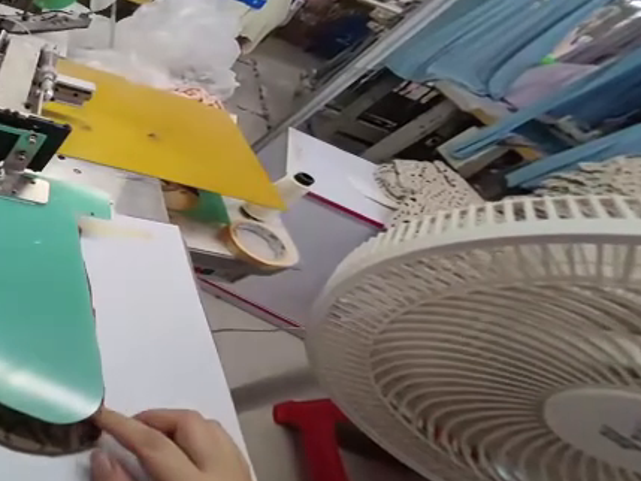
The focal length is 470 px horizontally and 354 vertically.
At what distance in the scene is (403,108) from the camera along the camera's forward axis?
4.273 metres

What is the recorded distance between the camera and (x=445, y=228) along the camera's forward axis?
42.0 centimetres

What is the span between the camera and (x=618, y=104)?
227.6 centimetres

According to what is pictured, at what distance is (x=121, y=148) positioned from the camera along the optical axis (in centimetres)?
53.7

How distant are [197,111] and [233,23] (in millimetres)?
292

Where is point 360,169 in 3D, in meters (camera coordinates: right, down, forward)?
(0.123, -0.269, 1.612)

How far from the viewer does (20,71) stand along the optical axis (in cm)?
35.3

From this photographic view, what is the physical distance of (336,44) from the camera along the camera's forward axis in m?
5.358

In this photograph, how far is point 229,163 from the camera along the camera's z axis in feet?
2.243

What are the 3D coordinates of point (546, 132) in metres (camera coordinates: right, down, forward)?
(0.727, -0.541, 2.288)

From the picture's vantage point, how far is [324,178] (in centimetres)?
143.7

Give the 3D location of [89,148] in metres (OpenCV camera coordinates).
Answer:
(-0.224, -0.127, 0.497)

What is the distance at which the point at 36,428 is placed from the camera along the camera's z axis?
10.79 inches
